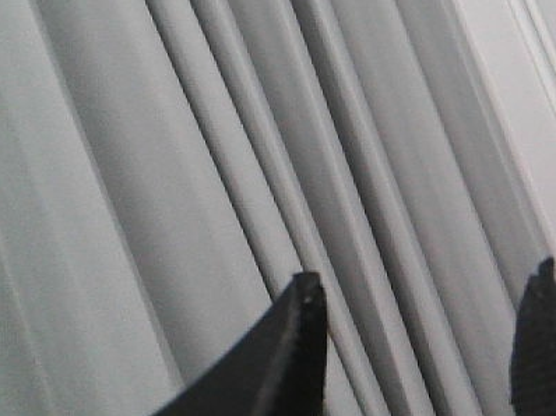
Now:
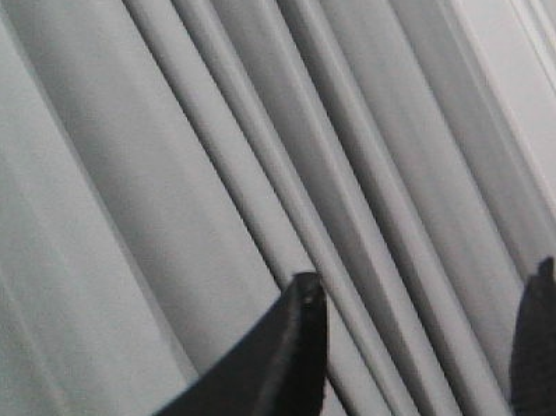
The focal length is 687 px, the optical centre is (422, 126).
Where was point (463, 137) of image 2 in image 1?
[480, 201]
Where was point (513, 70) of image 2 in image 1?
[534, 137]
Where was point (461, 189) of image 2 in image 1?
[475, 254]
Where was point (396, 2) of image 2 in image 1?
[424, 63]
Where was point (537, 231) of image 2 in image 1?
hidden
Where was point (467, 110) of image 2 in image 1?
[486, 175]
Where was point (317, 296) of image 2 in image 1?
on the gripper
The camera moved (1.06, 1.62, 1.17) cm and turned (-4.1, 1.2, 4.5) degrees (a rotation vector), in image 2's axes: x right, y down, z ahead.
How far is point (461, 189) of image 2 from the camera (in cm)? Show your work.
Match in image 1: (475, 254)
Lens distortion: small
Without the rotation = (475, 254) rotated by (4.1, -1.2, -4.5) degrees = (468, 200)
Disparity in y = 200 - 189 = 11 px
Pixels from centre = 200 - 126 = 74 px
Depth = (focal length · move down - pixels from centre · move ahead) / disparity = (687 · 1.62 - 74 · 1.17) / 11 = (1112.94 - 86.58) / 11 = 1026.36 / 11 = 93.3 cm
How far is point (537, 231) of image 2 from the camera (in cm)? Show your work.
Match in image 1: hidden, so can't triangulate
Depth by eye ≈ 102.4 cm
